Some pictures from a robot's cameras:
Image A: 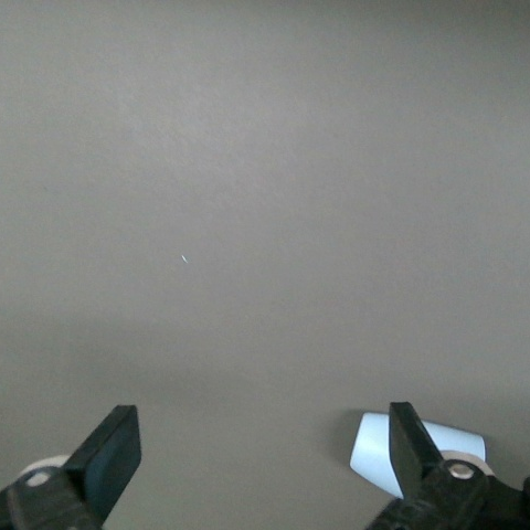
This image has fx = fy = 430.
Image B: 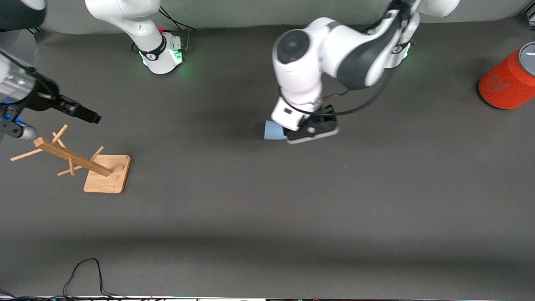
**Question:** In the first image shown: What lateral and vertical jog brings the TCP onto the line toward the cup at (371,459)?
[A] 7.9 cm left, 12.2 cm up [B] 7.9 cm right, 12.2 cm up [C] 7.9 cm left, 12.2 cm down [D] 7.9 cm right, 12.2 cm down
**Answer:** D

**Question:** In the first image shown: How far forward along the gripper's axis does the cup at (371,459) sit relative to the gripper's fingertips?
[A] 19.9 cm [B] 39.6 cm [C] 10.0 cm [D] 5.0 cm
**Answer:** A

